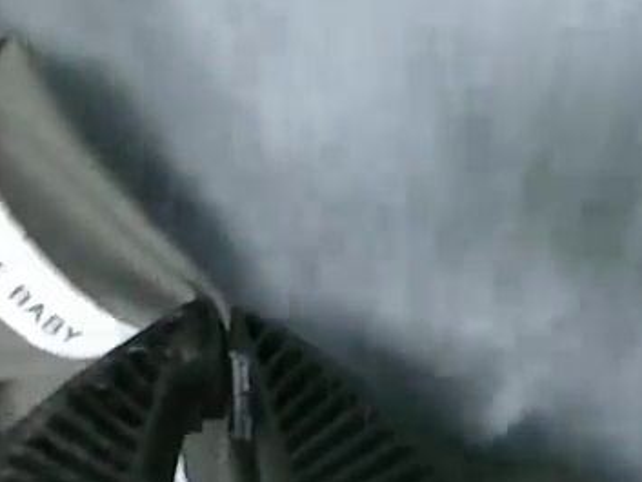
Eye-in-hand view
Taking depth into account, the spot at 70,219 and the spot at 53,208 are 0.3 cm apart.
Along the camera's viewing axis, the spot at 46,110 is 11.2 cm out.
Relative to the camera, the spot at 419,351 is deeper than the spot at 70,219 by 2.4 cm.
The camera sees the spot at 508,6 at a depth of 11.2 cm.
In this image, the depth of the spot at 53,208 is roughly 12.0 cm.
